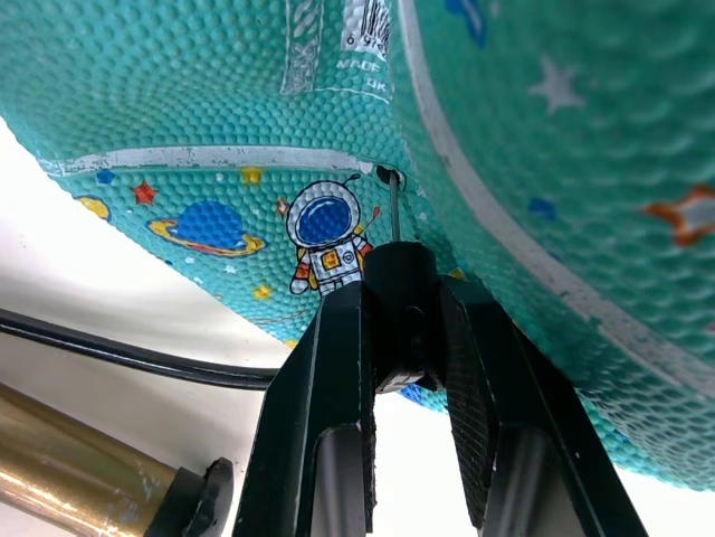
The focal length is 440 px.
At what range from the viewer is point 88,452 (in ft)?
0.48

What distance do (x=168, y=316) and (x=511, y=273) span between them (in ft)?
0.47

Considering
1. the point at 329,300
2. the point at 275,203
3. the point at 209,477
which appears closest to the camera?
the point at 329,300

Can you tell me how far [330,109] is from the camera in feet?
0.37

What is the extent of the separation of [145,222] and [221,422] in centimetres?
9.5

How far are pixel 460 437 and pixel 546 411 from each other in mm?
19

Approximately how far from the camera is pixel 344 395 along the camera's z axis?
63 millimetres

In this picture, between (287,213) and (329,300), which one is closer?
(329,300)

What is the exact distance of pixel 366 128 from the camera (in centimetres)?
11.6

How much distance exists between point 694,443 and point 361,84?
0.10m

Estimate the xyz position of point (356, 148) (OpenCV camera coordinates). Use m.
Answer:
(-0.001, -0.031, 0.118)

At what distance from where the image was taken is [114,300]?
6.49 inches

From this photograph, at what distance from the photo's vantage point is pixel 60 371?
0.16 meters

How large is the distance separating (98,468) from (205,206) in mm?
102

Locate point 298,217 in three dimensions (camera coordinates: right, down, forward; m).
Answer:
(-0.017, -0.013, 0.121)

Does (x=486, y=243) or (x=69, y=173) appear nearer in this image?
(x=486, y=243)

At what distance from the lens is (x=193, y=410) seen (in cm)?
17.1

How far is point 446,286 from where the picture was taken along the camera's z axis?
0.09 m

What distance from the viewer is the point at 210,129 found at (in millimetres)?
109

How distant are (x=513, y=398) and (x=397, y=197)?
72 millimetres

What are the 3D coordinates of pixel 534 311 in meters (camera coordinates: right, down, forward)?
(0.025, 0.007, 0.063)

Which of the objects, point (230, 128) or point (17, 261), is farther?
point (17, 261)

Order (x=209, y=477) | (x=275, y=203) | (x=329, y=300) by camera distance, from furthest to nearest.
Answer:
(x=209, y=477), (x=275, y=203), (x=329, y=300)
